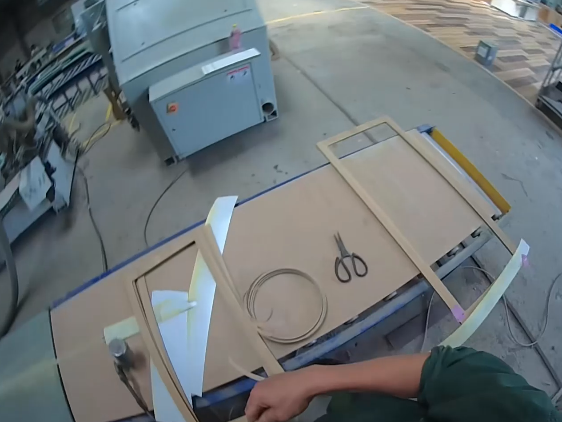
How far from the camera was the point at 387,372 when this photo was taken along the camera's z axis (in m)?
0.345

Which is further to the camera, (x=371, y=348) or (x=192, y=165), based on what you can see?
(x=192, y=165)

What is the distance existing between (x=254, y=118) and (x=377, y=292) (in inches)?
60.59

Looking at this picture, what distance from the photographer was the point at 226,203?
1.147m

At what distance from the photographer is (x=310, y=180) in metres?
1.126

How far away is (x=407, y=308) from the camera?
1297 millimetres

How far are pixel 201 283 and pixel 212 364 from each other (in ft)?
0.985

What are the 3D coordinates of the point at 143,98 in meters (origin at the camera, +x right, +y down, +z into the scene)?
(-0.990, -0.752, 1.612)

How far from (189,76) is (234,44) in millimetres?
357

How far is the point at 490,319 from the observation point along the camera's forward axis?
3.830 ft

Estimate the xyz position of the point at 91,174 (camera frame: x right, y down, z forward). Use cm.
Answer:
(-198.7, -35.0, 230.3)

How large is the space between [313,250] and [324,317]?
0.802ft

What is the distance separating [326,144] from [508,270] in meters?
1.004

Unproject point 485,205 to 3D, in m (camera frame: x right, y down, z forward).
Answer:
(0.913, -0.023, 0.975)

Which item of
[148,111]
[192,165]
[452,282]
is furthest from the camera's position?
[192,165]

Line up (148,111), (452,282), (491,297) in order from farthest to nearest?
(148,111), (452,282), (491,297)

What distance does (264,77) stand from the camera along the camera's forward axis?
177.4cm

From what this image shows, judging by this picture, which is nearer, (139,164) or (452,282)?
(452,282)

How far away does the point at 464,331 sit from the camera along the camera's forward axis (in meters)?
0.722

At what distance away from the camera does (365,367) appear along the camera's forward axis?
0.363 m

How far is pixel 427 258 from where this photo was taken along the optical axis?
2.941 ft

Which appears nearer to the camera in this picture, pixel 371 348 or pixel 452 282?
pixel 371 348

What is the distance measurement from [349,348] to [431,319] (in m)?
0.496
